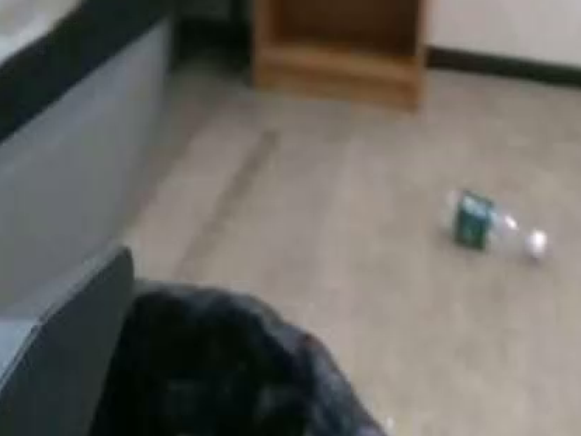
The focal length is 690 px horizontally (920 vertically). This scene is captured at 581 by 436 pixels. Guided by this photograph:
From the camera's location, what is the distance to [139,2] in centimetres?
121.4

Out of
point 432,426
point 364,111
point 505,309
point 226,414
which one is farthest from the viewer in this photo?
point 364,111

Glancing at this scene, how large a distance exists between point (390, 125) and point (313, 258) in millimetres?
548

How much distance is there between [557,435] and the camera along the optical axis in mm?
783

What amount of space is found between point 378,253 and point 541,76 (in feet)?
3.192

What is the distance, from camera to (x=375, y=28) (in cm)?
185.4

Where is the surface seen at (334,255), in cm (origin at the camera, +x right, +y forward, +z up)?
(7.2, 109.5, -4.5)

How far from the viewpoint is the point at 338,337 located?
92.5cm

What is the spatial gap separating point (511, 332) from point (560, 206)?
40.2 centimetres

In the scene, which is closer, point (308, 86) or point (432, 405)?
point (432, 405)

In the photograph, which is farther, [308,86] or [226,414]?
[308,86]

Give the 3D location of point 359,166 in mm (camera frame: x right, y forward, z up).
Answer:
(140, 1367, 77)

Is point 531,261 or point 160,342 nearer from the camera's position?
point 160,342

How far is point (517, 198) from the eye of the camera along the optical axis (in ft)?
4.191

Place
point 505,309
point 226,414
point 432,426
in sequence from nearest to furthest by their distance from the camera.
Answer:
1. point 226,414
2. point 432,426
3. point 505,309

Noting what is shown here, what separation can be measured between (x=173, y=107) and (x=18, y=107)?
711mm

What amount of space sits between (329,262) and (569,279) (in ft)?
1.247

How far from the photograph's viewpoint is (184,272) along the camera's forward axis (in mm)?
1042

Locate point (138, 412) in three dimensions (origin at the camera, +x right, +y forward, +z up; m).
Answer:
(-0.098, 0.459, -0.096)

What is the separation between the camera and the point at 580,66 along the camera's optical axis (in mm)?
1808

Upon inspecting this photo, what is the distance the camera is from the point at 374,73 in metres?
1.627

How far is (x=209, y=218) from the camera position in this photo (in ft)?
3.851

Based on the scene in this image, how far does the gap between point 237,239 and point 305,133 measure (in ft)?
1.354
